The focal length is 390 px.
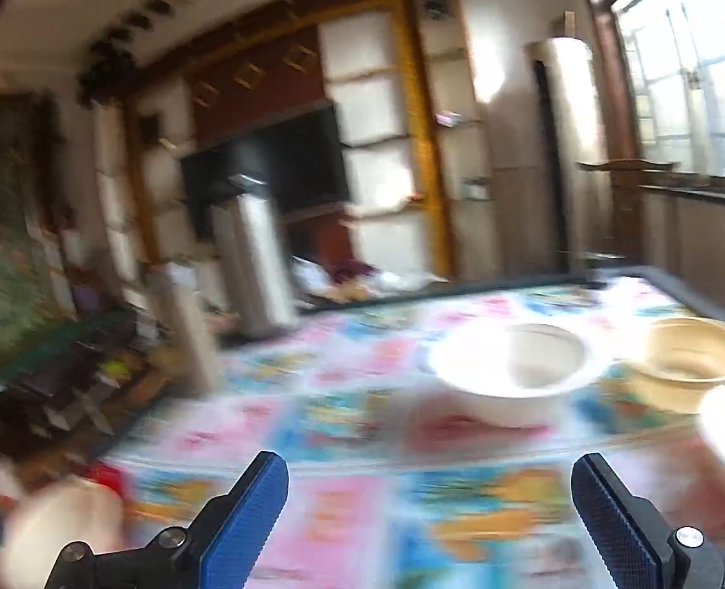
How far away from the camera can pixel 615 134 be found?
5.634ft

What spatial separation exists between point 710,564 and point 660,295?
596 millimetres

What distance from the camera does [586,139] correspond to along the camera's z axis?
1705mm

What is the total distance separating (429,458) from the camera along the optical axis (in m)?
0.289

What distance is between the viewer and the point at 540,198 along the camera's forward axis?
2129mm

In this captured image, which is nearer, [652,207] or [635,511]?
[635,511]

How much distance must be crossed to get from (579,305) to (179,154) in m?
2.954

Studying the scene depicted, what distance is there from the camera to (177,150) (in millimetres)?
2640

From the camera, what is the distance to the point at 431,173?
2.313m

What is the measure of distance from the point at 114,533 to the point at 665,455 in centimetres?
44.2

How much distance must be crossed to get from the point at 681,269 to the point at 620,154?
81.9 centimetres

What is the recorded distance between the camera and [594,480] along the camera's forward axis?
0.253 feet

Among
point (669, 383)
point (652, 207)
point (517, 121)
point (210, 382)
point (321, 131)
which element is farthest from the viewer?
point (321, 131)

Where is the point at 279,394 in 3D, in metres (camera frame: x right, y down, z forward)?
(-0.104, 0.120, 0.468)

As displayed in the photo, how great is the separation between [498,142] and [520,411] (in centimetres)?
222.2

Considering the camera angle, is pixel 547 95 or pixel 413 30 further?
pixel 413 30

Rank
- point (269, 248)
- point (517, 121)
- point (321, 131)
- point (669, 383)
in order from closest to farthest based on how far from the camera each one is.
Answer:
point (669, 383)
point (269, 248)
point (517, 121)
point (321, 131)

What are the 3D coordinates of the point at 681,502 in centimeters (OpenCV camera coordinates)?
(20.1, 12.9, 16.2)

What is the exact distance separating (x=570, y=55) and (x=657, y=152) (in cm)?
73.6

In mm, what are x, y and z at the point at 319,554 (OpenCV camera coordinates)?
(-35, 168, 217)

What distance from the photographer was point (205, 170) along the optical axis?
2.528m

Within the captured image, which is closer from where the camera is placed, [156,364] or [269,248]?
[269,248]

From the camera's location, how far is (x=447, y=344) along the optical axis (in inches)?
14.02
